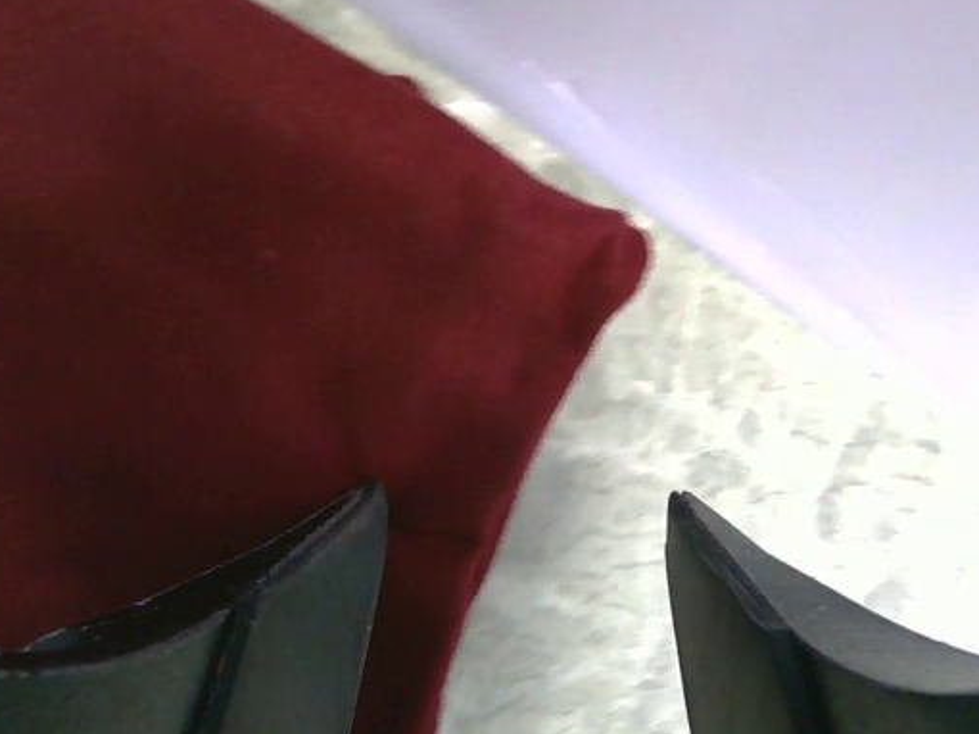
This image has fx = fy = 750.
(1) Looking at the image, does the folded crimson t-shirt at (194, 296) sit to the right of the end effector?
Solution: no
